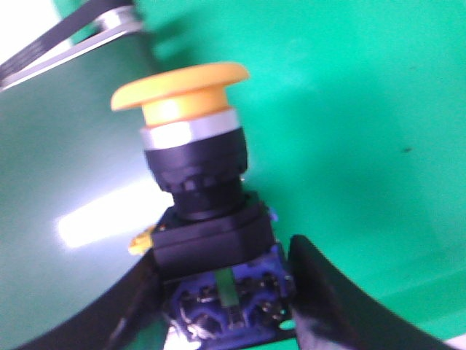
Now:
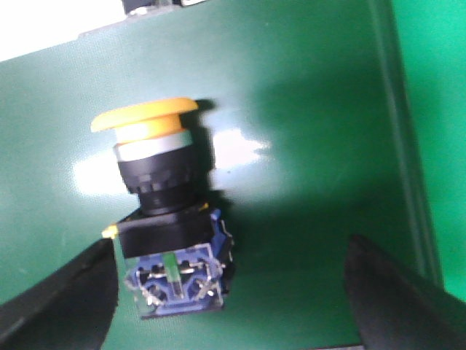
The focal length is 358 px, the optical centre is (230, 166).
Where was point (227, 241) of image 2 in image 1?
moved
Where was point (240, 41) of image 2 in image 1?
[35, 111]
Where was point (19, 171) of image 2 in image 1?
out of view
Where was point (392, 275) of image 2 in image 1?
on the gripper
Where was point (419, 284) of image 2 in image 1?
on the gripper
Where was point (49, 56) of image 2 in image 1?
out of view
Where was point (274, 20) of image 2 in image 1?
[57, 91]
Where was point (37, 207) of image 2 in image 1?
out of view
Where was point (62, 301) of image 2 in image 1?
on the gripper
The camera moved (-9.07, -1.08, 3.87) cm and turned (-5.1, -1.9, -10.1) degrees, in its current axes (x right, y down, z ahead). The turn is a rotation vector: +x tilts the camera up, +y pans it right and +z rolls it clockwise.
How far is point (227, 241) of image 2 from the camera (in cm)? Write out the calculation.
In image 1: it moved, so can't triangulate
Estimated depth: about 14.1 cm
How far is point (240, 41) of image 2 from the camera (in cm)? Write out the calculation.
In image 1: (35, 111)
Lens distortion: small
Without the rotation = (35, 111) rotated by (5.1, 1.9, 10.1) degrees = (61, 46)
Parallax in x = 61 - 240 = -179 px
Pixels from centre = 61 - 230 = -169 px
Depth = (focal length * move right - pixels from centre * move ahead) / parallax = (358 * (-9.07) - (-169) * 3.87) / (-179) = (-3247.06 - (-654.03)) / (-179) = -2593.03 / (-179) = 14.5 cm
